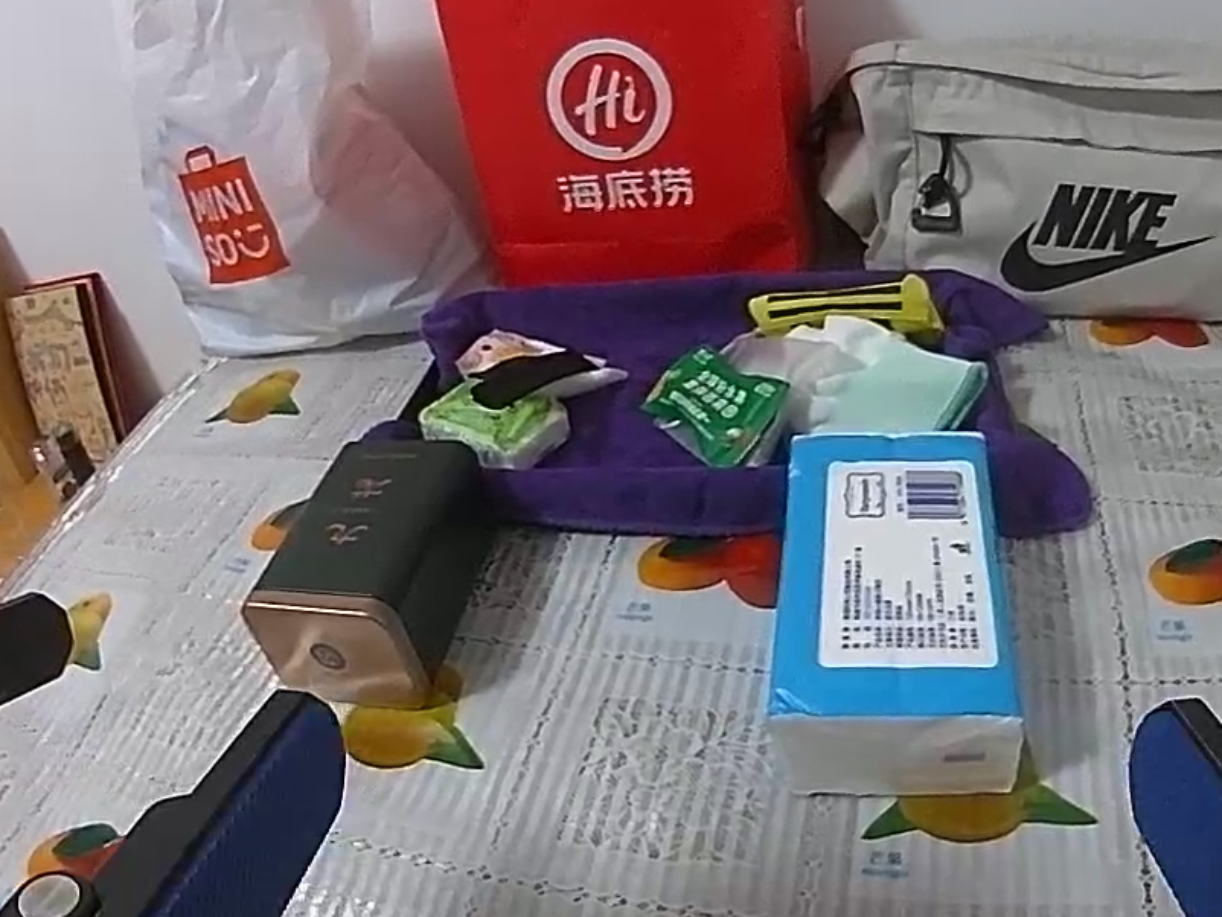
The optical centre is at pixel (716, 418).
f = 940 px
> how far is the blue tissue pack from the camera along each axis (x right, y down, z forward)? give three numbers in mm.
[54, 75, 326]
